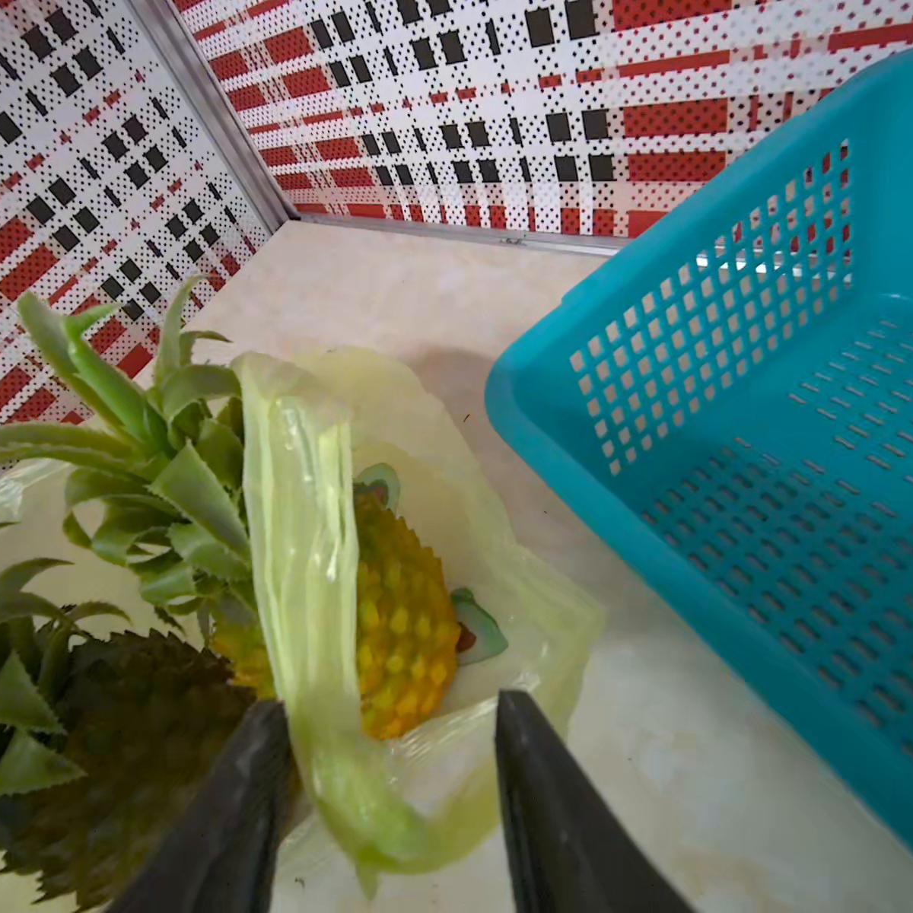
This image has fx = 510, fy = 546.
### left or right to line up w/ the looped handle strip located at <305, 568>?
Left

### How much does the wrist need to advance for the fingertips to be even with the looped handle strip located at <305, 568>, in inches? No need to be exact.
1in

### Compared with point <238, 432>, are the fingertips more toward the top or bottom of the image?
Bottom

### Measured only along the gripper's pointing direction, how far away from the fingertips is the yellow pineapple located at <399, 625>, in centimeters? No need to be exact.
9cm

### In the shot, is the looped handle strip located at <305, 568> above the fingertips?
Yes

